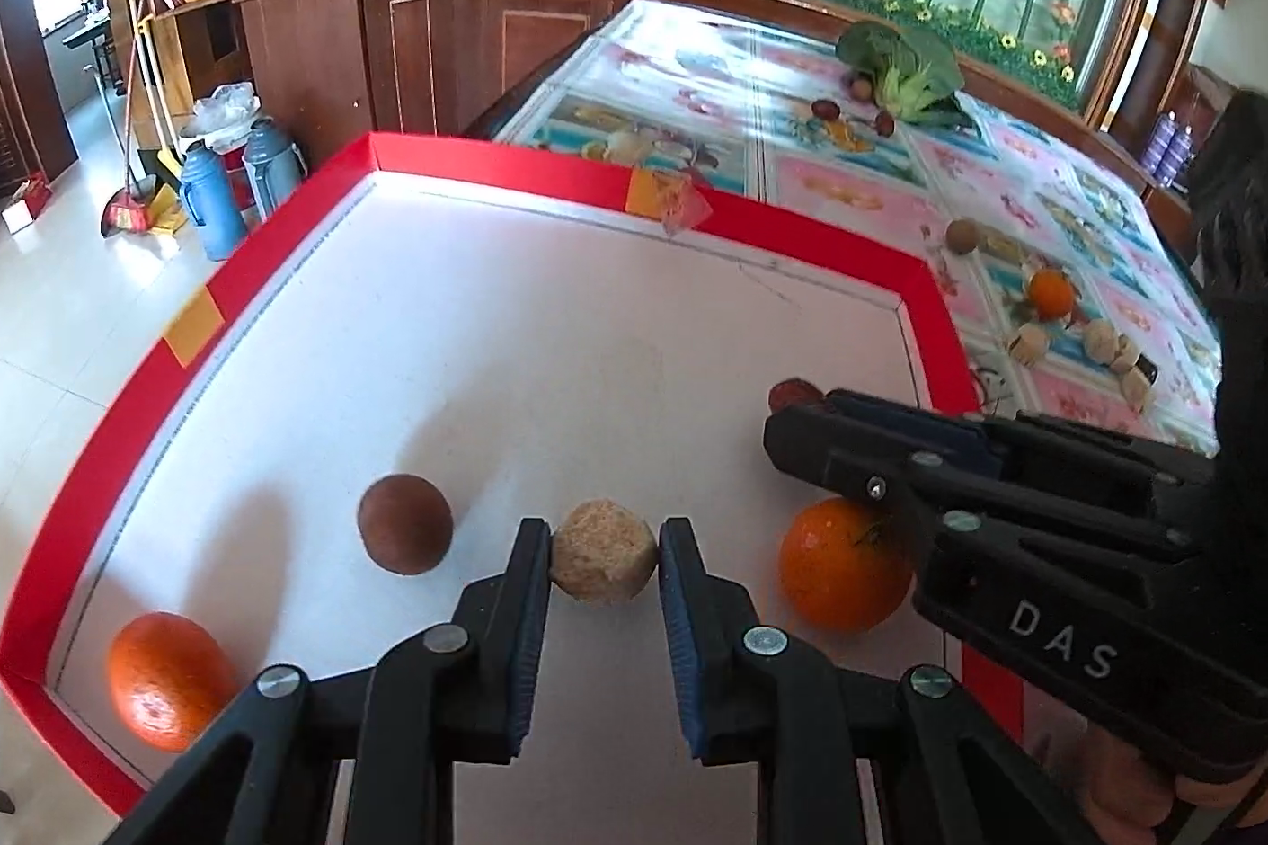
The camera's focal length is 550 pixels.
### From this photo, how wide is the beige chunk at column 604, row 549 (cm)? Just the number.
2.3

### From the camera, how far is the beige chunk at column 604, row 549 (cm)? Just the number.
11.6

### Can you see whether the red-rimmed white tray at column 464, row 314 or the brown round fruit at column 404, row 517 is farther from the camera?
red-rimmed white tray

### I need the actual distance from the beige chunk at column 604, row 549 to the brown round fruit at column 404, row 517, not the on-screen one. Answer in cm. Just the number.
4.5

